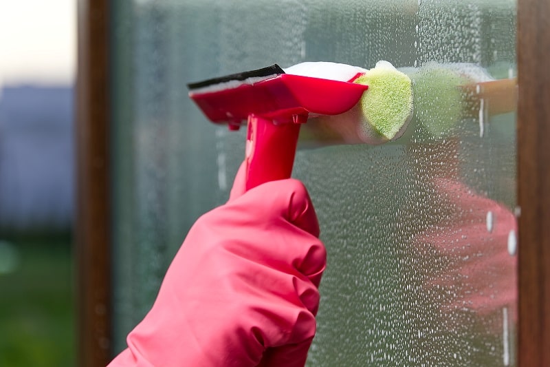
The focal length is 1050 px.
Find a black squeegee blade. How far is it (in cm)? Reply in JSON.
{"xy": [238, 76], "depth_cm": 67.2}
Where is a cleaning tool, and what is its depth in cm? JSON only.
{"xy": [304, 102], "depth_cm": 63.5}
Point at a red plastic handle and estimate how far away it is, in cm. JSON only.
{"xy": [269, 150], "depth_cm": 67.9}
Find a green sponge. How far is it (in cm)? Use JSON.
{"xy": [385, 103], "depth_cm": 63.7}
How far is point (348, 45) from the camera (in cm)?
75.2
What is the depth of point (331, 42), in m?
0.781
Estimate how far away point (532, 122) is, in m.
0.625
